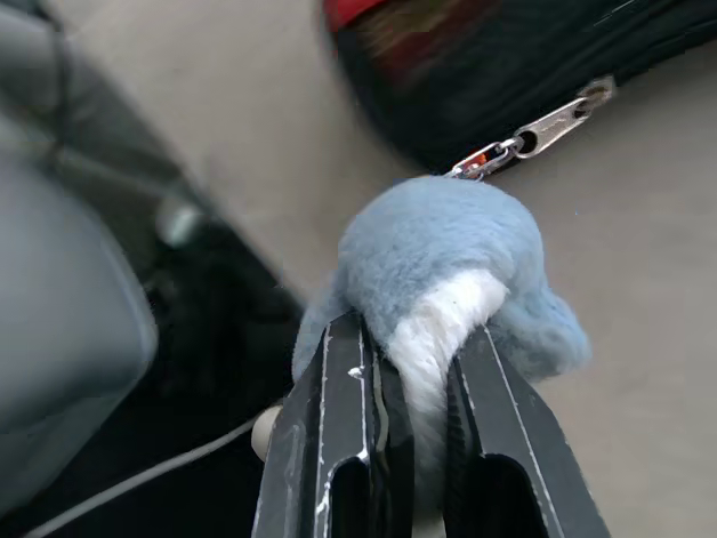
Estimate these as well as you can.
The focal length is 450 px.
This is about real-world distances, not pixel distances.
distance from pixel (470, 300) to pixel (381, 480)? Round it.
-> 3 cm
Please verify whether the lens is less than 20 cm from pixel (381, 480).
[1] No
[2] Yes
-> 2
Determine the distance from pixel (540, 137) to pixel (306, 392).
[1] 11 cm
[2] 7 cm
[3] 3 cm
[4] 5 cm
-> 1
Checking: how far is pixel (540, 137) from my camera right now?
[1] 23 cm
[2] 14 cm
-> 2
Pixel (389, 339) vs pixel (555, 115): is the first one nearer the camera?
[1] Yes
[2] No
-> 1
